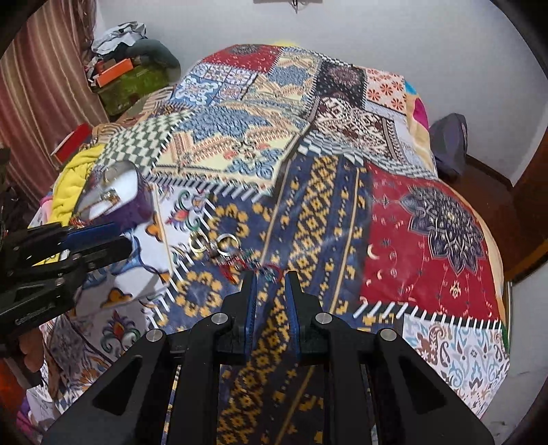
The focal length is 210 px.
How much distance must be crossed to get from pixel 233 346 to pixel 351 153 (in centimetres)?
24.2

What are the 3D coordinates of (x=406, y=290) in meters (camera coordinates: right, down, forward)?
(0.103, 0.047, 0.126)

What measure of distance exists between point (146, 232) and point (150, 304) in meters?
0.082

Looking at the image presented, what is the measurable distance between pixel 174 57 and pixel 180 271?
1.777 metres

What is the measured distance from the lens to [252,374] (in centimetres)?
11.6

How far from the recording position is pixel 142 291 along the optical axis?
164 mm

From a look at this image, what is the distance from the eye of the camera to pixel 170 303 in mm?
160

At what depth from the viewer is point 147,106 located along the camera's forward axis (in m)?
0.838

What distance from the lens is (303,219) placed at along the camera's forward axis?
189 mm

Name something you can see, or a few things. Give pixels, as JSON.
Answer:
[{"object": "dark bag", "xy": [449, 144]}, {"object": "orange box", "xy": [112, 77]}]

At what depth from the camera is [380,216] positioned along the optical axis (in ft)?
0.569

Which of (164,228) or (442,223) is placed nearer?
(442,223)

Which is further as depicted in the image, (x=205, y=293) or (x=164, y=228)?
(x=164, y=228)

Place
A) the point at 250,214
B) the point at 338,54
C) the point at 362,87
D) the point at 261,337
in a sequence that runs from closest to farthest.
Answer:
the point at 261,337 → the point at 250,214 → the point at 362,87 → the point at 338,54

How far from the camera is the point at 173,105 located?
1.490 ft

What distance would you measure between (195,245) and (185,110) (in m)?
0.251

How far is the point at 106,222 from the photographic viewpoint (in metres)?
0.179

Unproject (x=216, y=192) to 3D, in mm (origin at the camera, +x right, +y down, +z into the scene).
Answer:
(-51, -34, 206)
